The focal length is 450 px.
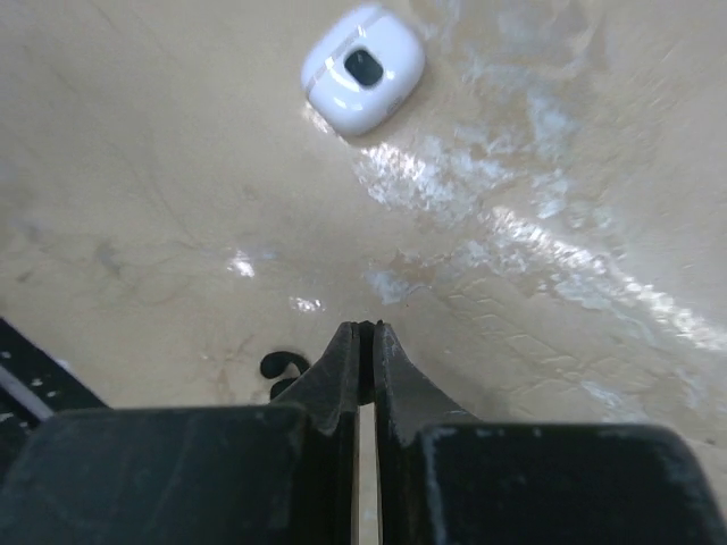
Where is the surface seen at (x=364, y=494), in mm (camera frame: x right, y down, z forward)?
(-4, 103, 212)

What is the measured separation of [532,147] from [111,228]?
22.4cm

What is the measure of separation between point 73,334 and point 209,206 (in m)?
0.113

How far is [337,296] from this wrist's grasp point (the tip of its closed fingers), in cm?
6.9

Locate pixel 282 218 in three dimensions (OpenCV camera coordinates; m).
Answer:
(-0.045, -0.030, 0.224)

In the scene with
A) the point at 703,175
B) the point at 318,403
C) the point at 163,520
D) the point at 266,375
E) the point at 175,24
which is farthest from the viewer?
the point at 175,24

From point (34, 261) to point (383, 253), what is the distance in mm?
211

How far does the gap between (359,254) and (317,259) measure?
21 mm

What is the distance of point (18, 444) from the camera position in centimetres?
25.9

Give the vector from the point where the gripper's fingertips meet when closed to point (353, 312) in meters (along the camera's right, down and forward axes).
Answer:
(-0.008, -0.002, 0.065)

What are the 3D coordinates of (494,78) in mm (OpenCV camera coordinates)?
(55, -90, 200)

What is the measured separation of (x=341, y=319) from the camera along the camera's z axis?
0.708ft

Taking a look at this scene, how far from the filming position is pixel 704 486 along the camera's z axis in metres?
0.031

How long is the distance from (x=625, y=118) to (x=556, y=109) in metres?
0.028

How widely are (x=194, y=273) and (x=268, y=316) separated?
4.8 cm

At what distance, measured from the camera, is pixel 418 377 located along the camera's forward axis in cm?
9.6

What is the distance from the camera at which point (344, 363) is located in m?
0.104

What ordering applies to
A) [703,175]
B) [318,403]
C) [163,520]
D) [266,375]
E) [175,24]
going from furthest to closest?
1. [175,24]
2. [266,375]
3. [703,175]
4. [318,403]
5. [163,520]

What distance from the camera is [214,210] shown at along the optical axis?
23.3cm

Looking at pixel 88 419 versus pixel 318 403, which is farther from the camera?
pixel 318 403

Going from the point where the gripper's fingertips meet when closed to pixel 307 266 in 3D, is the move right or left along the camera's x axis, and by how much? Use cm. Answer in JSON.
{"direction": "left", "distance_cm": 3.1}

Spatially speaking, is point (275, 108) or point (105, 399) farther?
point (105, 399)

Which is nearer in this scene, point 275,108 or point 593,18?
point 593,18

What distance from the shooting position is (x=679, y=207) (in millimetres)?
182

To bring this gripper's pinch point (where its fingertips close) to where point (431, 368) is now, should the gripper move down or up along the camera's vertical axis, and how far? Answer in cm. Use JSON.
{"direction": "down", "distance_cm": 2.3}

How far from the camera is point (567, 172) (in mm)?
192

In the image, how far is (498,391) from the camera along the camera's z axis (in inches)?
7.79
